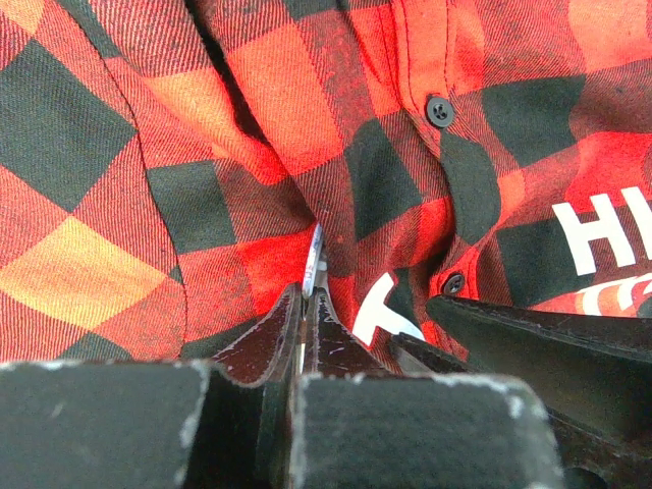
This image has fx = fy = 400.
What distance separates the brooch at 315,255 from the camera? around 13 centimetres
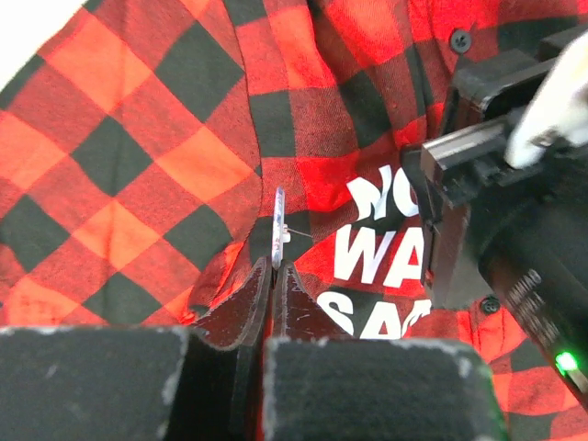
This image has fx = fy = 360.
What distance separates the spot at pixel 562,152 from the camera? around 9 centimetres
